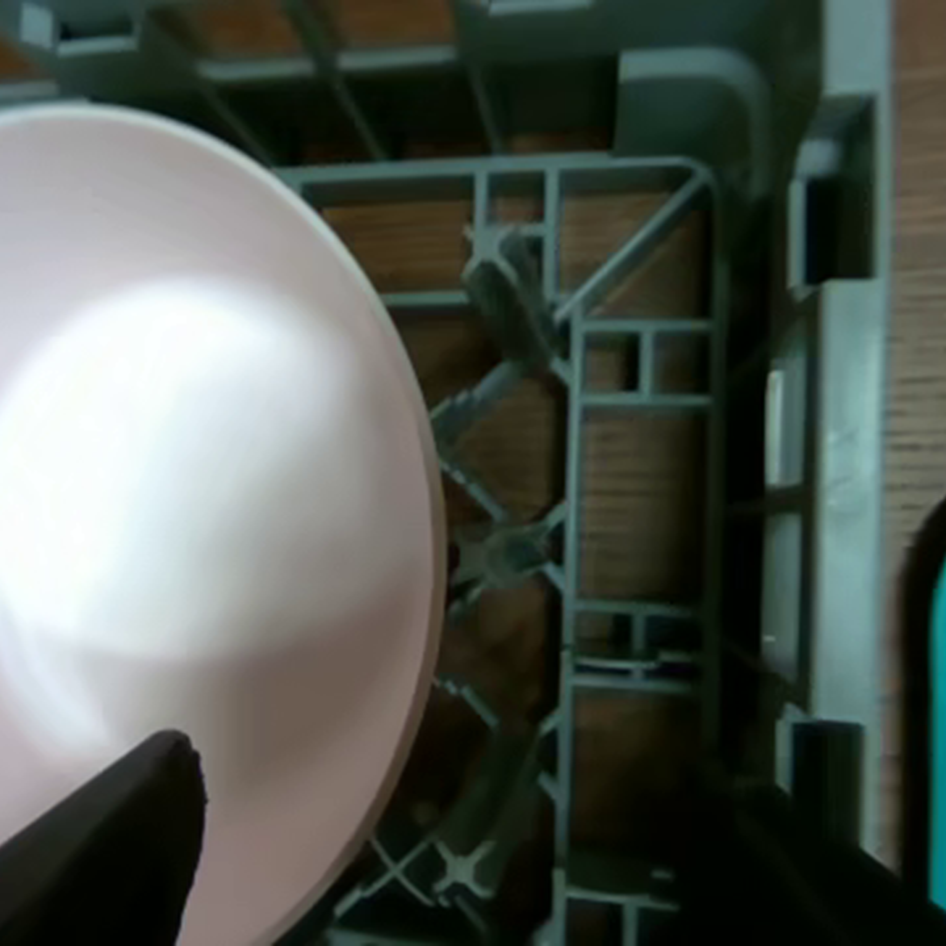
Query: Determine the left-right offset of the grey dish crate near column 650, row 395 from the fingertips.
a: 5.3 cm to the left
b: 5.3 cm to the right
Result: b
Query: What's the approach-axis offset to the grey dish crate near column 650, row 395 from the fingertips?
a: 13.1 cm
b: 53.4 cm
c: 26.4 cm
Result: a
